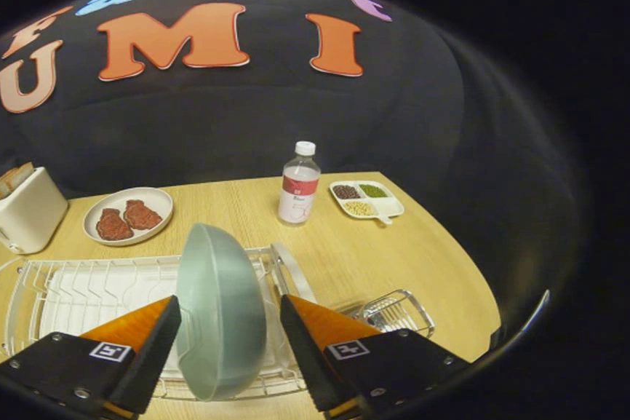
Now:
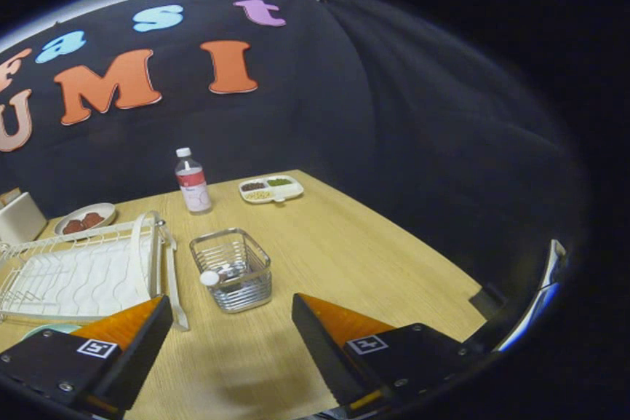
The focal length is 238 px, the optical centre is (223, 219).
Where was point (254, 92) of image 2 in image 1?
[356, 79]
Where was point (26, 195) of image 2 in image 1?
[41, 171]
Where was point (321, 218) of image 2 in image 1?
[419, 252]
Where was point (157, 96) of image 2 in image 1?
[244, 58]
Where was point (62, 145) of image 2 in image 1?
[96, 105]
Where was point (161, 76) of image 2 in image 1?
[253, 37]
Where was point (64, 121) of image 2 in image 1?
[103, 75]
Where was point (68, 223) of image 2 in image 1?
[101, 214]
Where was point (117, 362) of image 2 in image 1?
on the gripper
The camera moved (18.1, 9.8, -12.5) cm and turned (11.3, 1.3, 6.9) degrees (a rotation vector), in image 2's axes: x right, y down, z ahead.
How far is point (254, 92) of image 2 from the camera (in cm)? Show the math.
Match in image 1: (356, 79)
Lens distortion: too large to triangulate
Estimated depth ≈ 62.5 cm
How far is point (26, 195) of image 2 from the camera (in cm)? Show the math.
Match in image 1: (41, 171)
Lens distortion: too large to triangulate
Estimated depth ≈ 55.6 cm
